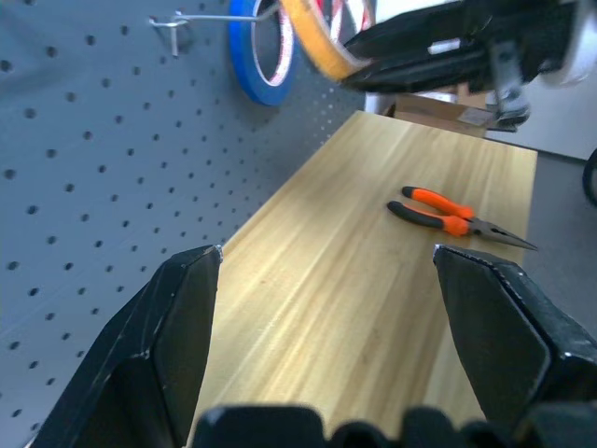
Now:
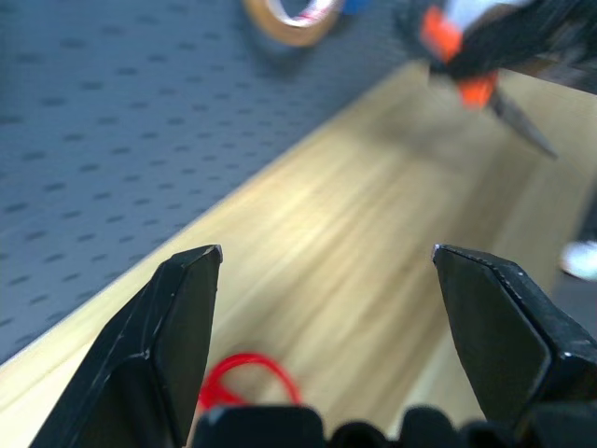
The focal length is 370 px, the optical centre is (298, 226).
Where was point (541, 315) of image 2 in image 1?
on the gripper
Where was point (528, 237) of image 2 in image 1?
hidden
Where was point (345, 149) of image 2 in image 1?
[285, 230]
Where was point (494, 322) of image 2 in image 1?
on the gripper
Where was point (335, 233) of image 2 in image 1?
[285, 332]
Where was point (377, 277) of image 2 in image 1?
[335, 378]
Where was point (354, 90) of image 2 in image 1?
[286, 165]
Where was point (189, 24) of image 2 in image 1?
[94, 150]
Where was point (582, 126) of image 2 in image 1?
[503, 176]
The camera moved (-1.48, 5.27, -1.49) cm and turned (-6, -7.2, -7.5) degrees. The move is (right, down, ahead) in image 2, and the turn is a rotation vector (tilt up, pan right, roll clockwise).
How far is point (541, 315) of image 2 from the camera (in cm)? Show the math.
Match in image 1: it moves with the camera, so can't triangulate
Estimated depth ≈ 6.7 cm
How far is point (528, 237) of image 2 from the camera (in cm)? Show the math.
Match in image 1: hidden, so can't triangulate
Estimated depth ≈ 35.2 cm
